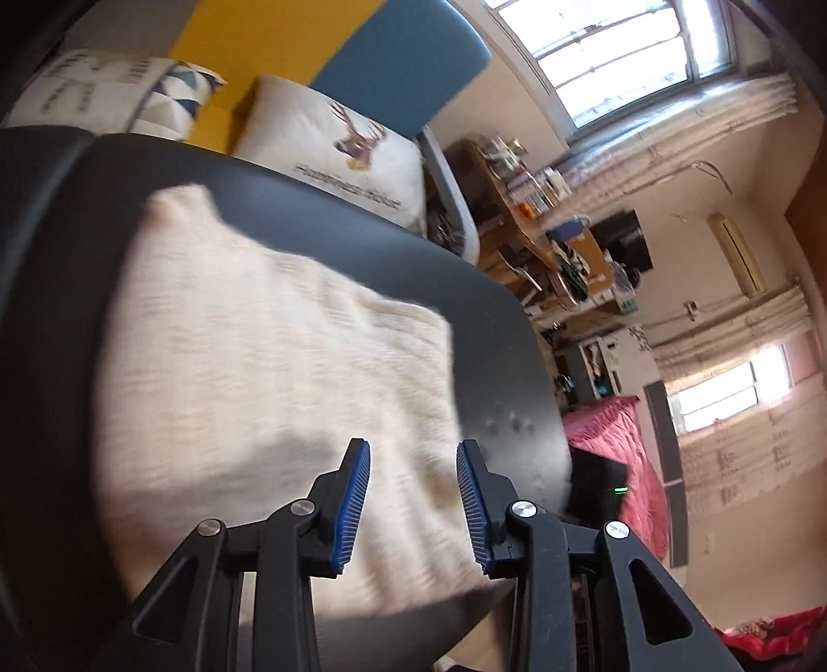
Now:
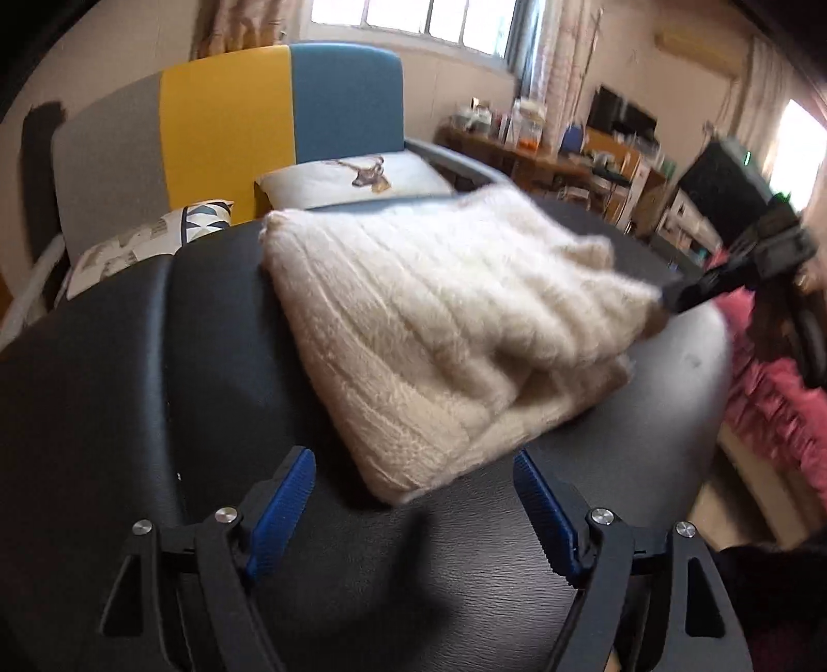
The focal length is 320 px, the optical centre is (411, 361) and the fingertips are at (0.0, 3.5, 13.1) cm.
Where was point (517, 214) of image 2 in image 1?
[413, 381]
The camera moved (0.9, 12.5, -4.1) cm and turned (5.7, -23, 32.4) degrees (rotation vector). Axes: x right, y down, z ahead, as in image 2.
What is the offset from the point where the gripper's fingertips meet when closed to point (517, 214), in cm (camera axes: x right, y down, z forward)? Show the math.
In image 1: (413, 381)
Lens distortion: too large to triangulate
Depth ≈ 23.9 cm
Right of the camera ≈ 8.9 cm
Down from the camera ≈ -12.4 cm
Offset = (right, down, depth) − fingertips = (8.9, -12.4, 23.9) − (0.0, 3.5, 13.1) = (8.9, -15.9, 10.8) cm
Is that point where the fingertips would close? no
